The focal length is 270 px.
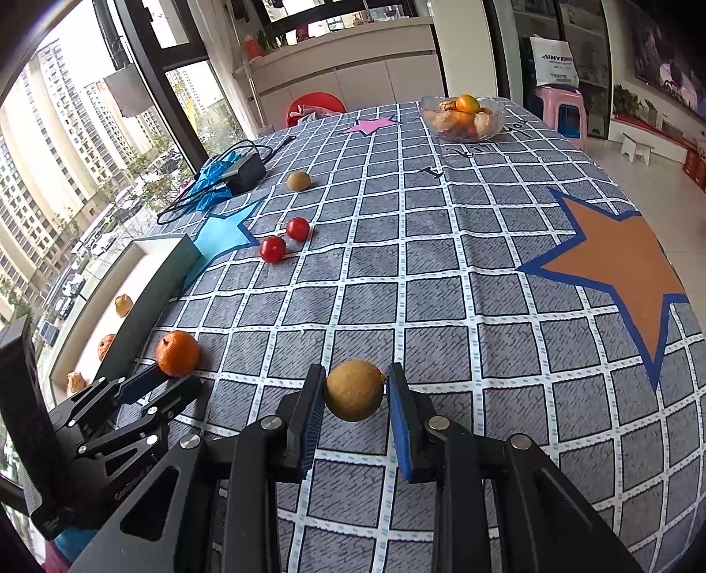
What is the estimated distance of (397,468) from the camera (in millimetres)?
112

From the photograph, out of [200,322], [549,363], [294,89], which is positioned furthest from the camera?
[294,89]

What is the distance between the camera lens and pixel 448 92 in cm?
107.5

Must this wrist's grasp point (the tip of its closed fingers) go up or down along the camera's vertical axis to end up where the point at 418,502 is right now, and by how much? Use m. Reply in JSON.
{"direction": "down", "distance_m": 0.057}

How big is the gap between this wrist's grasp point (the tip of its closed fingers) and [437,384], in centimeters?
4.2

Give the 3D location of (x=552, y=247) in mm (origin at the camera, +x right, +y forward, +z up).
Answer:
(147, 163, 41)

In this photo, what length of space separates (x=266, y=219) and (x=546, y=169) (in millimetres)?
318

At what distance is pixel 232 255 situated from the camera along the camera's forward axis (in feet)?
0.84

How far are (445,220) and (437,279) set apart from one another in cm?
6.3

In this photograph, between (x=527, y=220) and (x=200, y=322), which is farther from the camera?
(x=200, y=322)

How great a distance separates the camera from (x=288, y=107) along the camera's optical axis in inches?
48.62

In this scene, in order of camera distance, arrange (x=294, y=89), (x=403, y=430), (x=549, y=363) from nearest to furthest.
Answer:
(x=403, y=430) < (x=549, y=363) < (x=294, y=89)

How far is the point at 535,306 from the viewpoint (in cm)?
14.1

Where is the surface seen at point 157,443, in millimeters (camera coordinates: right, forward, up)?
(-105, 101, -75)

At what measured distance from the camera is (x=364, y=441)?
12.5 cm

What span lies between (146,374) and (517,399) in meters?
0.25

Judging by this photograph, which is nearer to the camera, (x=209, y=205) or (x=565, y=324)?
(x=565, y=324)

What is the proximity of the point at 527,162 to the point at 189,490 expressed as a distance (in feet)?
1.18

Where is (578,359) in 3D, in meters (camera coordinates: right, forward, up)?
(0.126, 0.114, -0.033)

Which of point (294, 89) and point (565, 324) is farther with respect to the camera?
point (294, 89)

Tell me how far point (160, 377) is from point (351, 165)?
0.32m

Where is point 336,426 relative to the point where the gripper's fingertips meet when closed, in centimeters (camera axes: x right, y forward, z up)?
(-1.1, 0.4, -2.9)

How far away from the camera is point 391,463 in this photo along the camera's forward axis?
0.376 ft

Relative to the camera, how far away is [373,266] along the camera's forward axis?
0.20 meters

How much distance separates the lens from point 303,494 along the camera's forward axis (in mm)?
113

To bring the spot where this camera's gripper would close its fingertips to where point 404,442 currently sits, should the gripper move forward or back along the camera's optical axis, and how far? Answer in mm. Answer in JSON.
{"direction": "back", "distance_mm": 56}

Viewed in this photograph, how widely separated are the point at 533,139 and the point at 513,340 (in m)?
0.31
